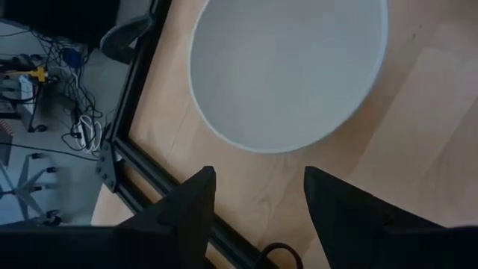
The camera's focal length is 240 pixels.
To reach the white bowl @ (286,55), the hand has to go right.
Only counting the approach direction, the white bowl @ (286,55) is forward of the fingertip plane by 15.5 centimeters.
